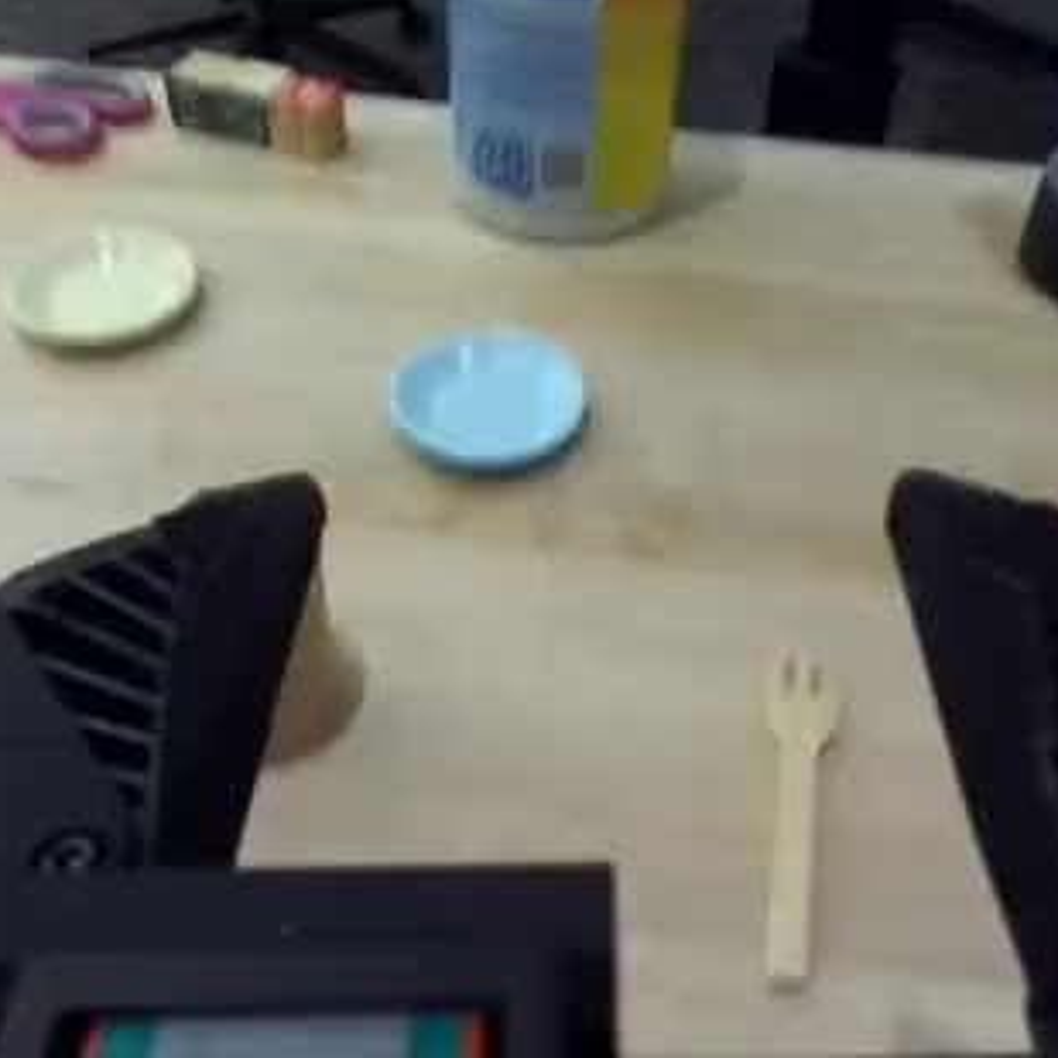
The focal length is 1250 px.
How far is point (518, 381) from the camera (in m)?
0.512
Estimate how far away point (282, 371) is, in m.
0.518
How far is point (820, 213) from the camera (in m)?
0.629
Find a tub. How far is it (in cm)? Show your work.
Pixel: (570, 15)
Endpoints: (443, 34), (683, 34)
Apparent size = 683 - 443 = 240 px
Actual size ~ 10.5 cm
Distance from the camera = focal length * actual size / apparent size = 1250 * 10.5 / 240 = 54.7 cm
